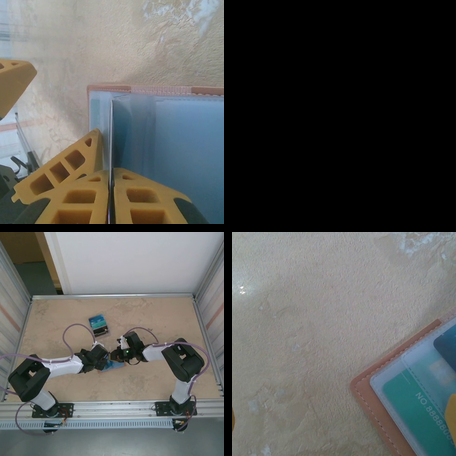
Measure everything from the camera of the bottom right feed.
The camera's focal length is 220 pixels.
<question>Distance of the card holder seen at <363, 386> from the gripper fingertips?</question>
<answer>approx 23 mm</answer>
